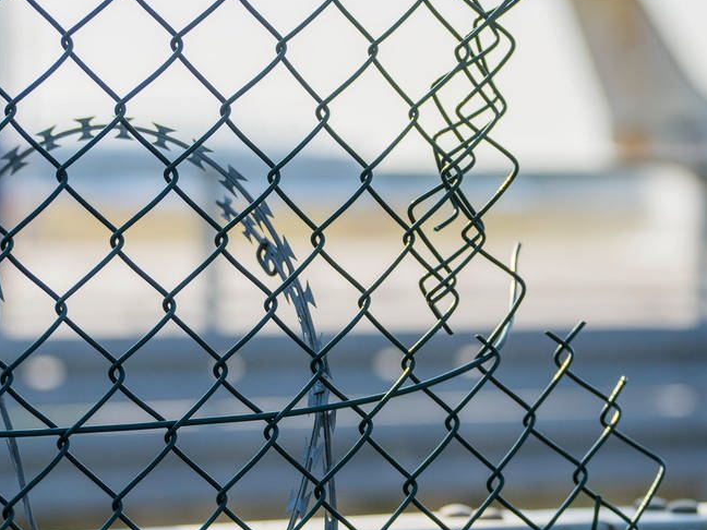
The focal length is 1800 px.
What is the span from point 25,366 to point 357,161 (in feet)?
17.8

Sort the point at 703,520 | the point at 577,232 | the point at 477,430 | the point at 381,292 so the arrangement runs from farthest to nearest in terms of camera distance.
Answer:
the point at 577,232
the point at 381,292
the point at 477,430
the point at 703,520

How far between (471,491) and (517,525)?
5.65 meters

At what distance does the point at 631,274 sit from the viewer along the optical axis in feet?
87.6

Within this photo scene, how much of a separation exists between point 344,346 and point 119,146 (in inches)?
199

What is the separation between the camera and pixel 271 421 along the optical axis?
6.00ft

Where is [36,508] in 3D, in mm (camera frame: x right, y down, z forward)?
(-1217, 944, 7167)

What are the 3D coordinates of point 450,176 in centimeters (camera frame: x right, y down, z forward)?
(11, -10, 200)

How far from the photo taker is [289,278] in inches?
78.7

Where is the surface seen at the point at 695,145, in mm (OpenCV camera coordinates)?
(6319, -2214, 32887)

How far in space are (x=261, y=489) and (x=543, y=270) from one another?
83.8 ft

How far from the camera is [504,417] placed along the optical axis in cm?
882

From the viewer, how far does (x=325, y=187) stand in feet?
29.3

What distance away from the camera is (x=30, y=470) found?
7.14 meters

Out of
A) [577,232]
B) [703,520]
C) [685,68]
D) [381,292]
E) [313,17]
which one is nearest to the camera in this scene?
[313,17]

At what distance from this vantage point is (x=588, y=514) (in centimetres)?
450

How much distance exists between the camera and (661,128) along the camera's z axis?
3465 cm

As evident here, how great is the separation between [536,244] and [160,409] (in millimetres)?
38642

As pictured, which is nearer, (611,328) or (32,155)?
(32,155)

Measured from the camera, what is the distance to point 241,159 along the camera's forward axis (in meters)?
16.5

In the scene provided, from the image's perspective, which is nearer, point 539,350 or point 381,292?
point 539,350

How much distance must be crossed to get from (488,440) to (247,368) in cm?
107
